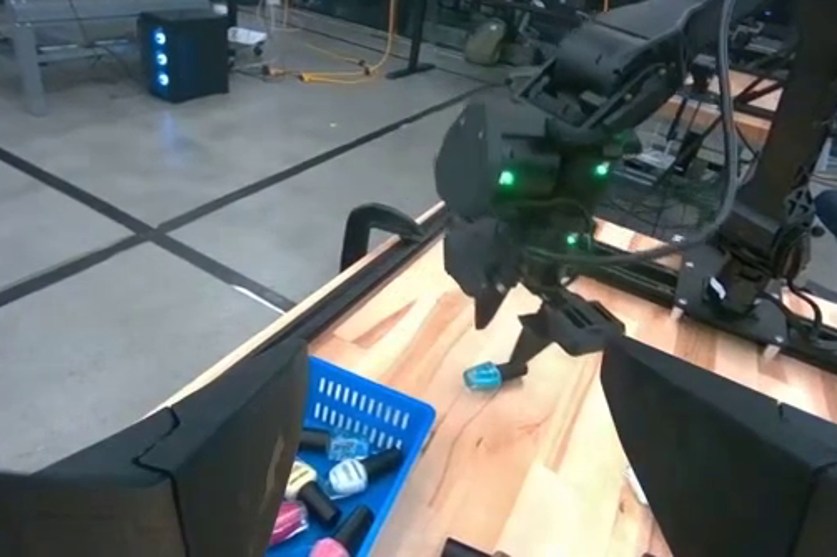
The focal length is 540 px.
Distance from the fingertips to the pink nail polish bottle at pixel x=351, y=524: 29.1 cm.
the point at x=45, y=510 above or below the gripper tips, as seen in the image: Below.
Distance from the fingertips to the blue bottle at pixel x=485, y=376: 40.9 cm.
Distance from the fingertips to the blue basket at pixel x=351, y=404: 32.6 cm.
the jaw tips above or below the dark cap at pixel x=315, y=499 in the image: Above.
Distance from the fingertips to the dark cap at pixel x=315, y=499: 30.0 cm.
